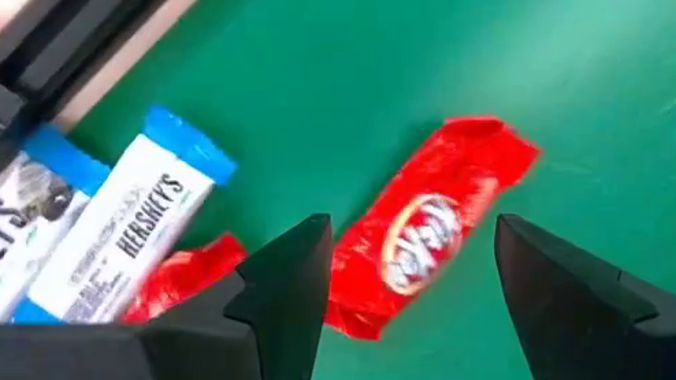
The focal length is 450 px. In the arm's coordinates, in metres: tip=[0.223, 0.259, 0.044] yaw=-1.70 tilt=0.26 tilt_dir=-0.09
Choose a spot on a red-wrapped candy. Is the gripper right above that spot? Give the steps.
Red-wrapped candy: pixel (426, 224)
Going straight down, the gripper lands at: (412, 210)
Offset right in the picture ≈ 0.005 m
Offset up in the picture ≈ -0.005 m
Picture right, in the arm's axes = (cos(yaw), sin(yaw)) = (cos(-1.70), sin(-1.70)) = (-0.129, -0.992)
Picture up, in the arm's axes = (-sin(yaw), cos(yaw)) = (0.992, -0.129)
Move = offset right · picture right + offset up · picture up = 0.005 · (-0.129, -0.992) + (-0.005) · (0.992, -0.129) = (-0.006, -0.004) m
New position = tip + move = (0.223, 0.259) + (-0.006, -0.004) = (0.217, 0.255) m
Length of the move = √((-0.006)² + (-0.004)²) = 0.007 m
Lined up (within 0.02 m)? 0.007 < 0.02, so yes
